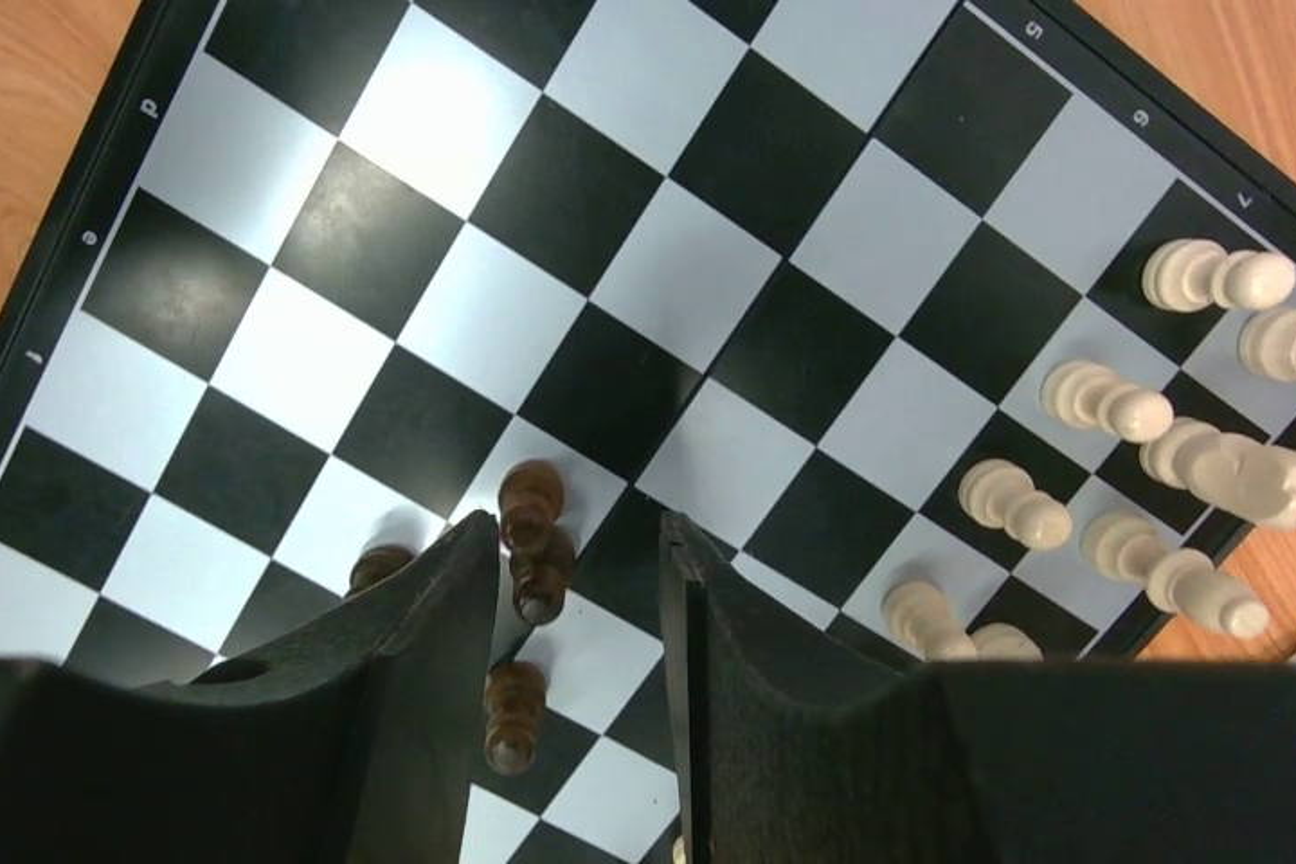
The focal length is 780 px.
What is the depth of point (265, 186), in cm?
16.6
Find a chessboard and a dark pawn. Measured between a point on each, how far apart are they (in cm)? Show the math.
Chessboard: at (702, 251), depth ≈ 17.2 cm
Dark pawn: at (517, 683), depth ≈ 19.2 cm
Difference in the image plane ≈ 11.2 cm
Depth difference = 19.2 - 17.2 = 2.0 cm
Distance = √(difference in the image plane² + depth difference²) = √(11.2² + 2.0²) = 11.4 cm
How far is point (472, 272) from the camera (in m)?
0.172
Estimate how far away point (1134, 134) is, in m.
0.169
